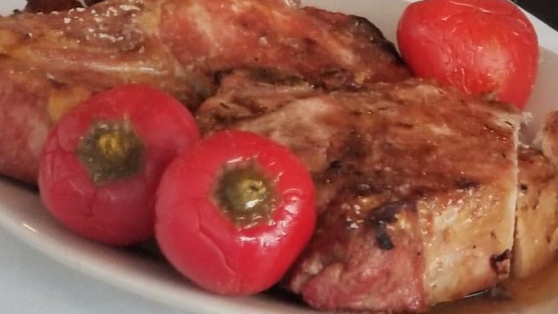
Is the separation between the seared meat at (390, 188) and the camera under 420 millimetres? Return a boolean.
false
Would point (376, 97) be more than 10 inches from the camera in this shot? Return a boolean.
true
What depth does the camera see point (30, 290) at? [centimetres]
The depth is 68.6 centimetres.
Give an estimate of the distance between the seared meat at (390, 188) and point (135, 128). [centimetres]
Close to 9.2 centimetres.
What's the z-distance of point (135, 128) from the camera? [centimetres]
Estimated at 65.1 centimetres.
